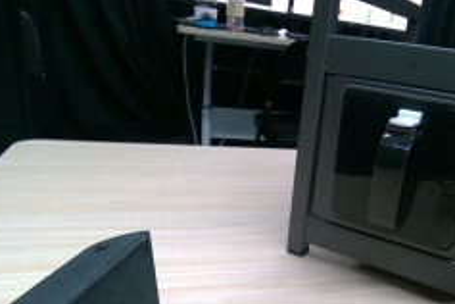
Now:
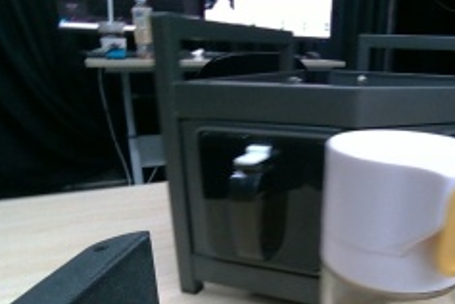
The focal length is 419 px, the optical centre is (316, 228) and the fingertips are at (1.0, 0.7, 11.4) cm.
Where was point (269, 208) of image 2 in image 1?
[406, 179]
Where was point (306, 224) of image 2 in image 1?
[435, 201]
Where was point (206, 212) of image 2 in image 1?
[334, 172]
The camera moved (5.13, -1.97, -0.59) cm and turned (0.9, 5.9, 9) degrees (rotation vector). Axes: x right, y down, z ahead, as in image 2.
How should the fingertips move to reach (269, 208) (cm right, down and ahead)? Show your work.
Match in image 1: (406, 179)
Lens distortion: small
Without the rotation = (406, 179) rotated by (-0.9, -5.9, -9) degrees = (354, 176)
Shift in x = 354 - 269 = 85 px
Pixels from centre = 354 - 316 = 38 px
Depth = (focal length * move right - pixels from centre * move ahead) / shift = (419 * 5.13 - 38 * (-0.59)) / 85 = (2149.47 - (-22.42)) / 85 = 2171.89 / 85 = 25.6 cm
Right of the camera = (x - centre x) * depth / focal length = (269 - 316) * 25.6 / 419 = -2.9 cm
Down from the camera = (y - centre y) * depth / focal length = (208 - 228) * 25.6 / 419 = -1.2 cm
Offset = (right, down, depth) - fingertips = (-2.9, -1.2, 25.6) - (1.0, 0.7, 11.4) = (-3.9, -1.9, 14.2) cm
Would closing now pinch that exact spot? no
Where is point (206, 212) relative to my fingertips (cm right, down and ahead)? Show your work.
Match in image 1: (334, 172)
Lens distortion: small
Without the rotation = (334, 172) rotated by (-0.9, -5.9, -9) degrees = (283, 180)
Shift in x = 283 - 206 = 77 px
Pixels from centre = 283 - 316 = -33 px
Depth = (focal length * move right - pixels from centre * move ahead) / shift = (419 * 5.13 - (-33) * (-0.59)) / 77 = (2149.47 - 19.47) / 77 = 2130 / 77 = 27.7 cm
Right of the camera = (x - centre x) * depth / focal length = (206 - 316) * 27.7 / 419 = -7.3 cm
Down from the camera = (y - centre y) * depth / focal length = (212 - 228) * 27.7 / 419 = -1.1 cm
Offset = (right, down, depth) - fingertips = (-7.3, -1.1, 27.7) - (1.0, 0.7, 11.4) = (-8.3, -1.8, 16.3) cm
Would closing now pinch that exact spot? no
